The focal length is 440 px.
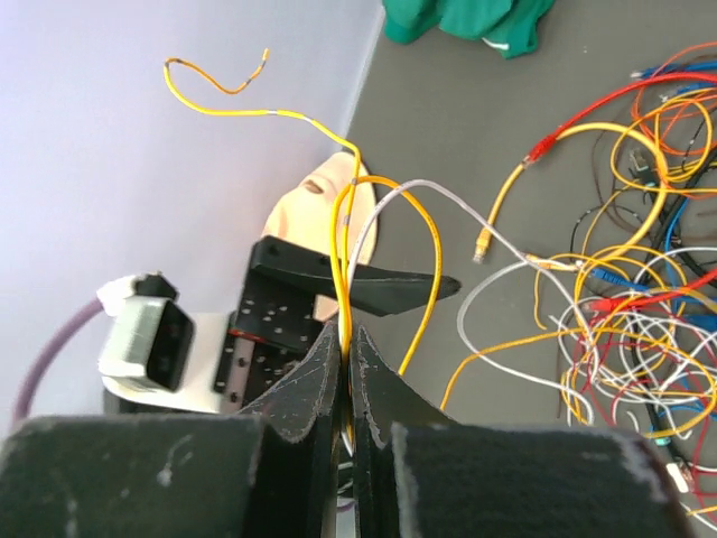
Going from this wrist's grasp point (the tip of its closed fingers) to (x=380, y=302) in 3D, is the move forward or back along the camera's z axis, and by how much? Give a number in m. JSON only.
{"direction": "forward", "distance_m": 0.134}

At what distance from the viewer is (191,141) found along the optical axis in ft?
2.119

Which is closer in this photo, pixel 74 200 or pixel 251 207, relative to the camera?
pixel 74 200

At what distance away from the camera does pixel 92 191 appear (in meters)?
0.584

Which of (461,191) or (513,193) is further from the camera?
(461,191)

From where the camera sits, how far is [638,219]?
41.9 centimetres

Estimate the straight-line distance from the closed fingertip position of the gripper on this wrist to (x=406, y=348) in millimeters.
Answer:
457

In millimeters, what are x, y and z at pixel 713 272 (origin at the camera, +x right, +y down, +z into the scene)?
(291, 0, 356)

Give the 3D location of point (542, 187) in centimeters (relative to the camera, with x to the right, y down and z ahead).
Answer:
(20.7, -9.5, 48.9)

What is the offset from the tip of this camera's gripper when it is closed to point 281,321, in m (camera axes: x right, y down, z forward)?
(-0.043, 0.009, 0.118)

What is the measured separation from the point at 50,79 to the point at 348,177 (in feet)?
1.309

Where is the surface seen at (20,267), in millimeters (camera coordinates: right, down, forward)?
(-437, -7, 562)

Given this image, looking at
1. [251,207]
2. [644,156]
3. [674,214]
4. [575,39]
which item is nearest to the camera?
[674,214]

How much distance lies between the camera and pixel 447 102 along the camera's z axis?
0.597m

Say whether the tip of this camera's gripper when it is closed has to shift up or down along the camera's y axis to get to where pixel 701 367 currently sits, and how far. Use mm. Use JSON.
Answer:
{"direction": "down", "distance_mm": 60}

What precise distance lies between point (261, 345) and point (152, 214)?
1.543ft

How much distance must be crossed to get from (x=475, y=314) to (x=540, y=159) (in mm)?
193

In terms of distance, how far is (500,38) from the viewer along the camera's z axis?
20.51 inches

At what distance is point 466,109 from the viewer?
1.885 feet

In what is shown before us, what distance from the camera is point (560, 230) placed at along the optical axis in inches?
18.49

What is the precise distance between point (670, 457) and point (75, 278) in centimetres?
71.8

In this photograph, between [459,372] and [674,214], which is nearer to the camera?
[674,214]

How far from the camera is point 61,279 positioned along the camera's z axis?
23.43 inches

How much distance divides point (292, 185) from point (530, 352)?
0.496 m

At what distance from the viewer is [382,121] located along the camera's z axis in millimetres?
680

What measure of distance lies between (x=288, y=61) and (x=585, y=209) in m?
0.505

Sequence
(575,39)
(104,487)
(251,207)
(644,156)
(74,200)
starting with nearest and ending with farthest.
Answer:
(104,487) → (644,156) → (575,39) → (74,200) → (251,207)
